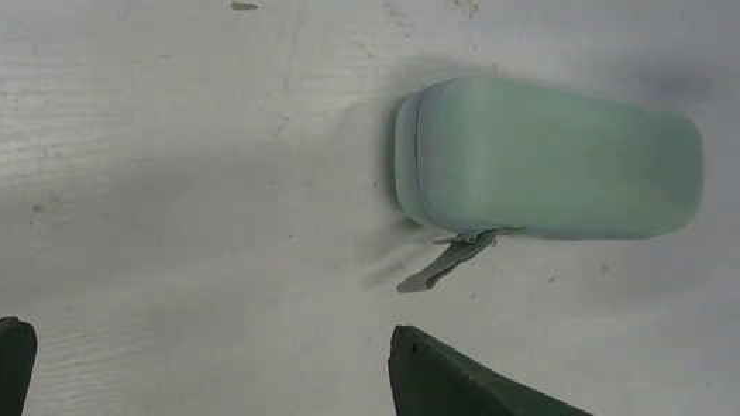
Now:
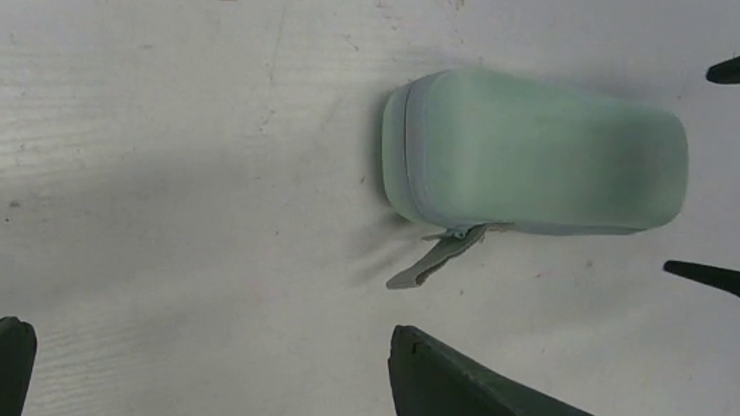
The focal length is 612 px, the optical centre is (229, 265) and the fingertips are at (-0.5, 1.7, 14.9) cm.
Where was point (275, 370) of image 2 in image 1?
[287, 369]
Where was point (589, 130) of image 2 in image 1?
[601, 136]
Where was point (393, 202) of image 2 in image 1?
[405, 206]
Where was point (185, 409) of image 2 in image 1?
[199, 406]
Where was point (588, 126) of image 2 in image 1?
[600, 132]
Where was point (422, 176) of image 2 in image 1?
[432, 183]
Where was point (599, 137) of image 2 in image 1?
[611, 143]
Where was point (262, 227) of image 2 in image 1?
[276, 231]
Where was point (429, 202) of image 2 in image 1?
[440, 207]
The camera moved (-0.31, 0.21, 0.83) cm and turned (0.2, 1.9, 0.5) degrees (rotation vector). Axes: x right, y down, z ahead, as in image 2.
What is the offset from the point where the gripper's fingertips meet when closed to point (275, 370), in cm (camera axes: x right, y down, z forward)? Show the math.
Same point in image 1: (287, 369)
Lens distortion: small
Corrected for the turn = (287, 369) rotated by (-0.2, -1.9, -0.5) degrees = (268, 371)
Shift in x = 268 − 275 = -7 px, too small to triangulate
Estimated depth ≈ 28.8 cm
Right of the camera = (x − centre x) × depth / focal length = (275 − 229) × 28.8 / 612 = 2.2 cm
Down from the camera = (y − centre y) × depth / focal length = (370 − 265) × 28.8 / 612 = 4.9 cm
Offset = (right, down, depth) − fingertips = (2.2, 4.9, 28.8) − (-0.5, 1.7, 14.9) = (2.7, 3.2, 13.9) cm
Between the fingers? no
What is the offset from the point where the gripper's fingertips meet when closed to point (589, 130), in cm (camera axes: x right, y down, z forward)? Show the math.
Same point in image 1: (601, 136)
Lens distortion: small
Corrected for the turn = (601, 136) rotated by (-0.2, -1.9, -0.5) degrees = (572, 138)
Shift in x = 572 − 589 = -17 px
Pixels from centre = 572 − 229 = 343 px
Depth = (focal length × move right − pixels from centre × move ahead) / shift = (612 × (-0.31) − 343 × 0.83) / (-17) = (-189.72 − 284.69) / (-17) = -474.41 / (-17) = 27.9 cm
Right of the camera ≈ 16.6 cm
Down from the camera ≈ -6.2 cm
Offset = (right, down, depth) − fingertips = (16.6, -6.2, 27.9) − (-0.5, 1.7, 14.9) = (17.1, -7.9, 13.0) cm
Between the fingers? no
